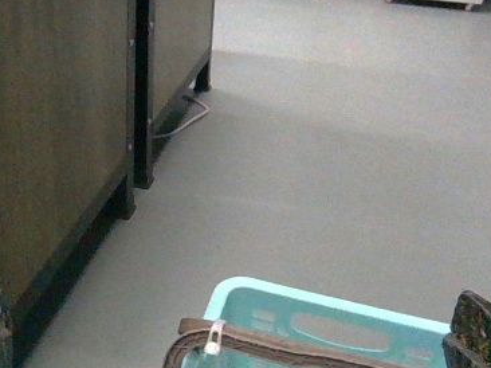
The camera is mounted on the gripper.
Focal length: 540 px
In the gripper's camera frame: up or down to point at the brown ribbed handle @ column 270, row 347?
Down.

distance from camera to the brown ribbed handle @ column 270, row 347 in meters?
About 0.378 metres.

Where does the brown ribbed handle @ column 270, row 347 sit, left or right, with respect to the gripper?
Right.

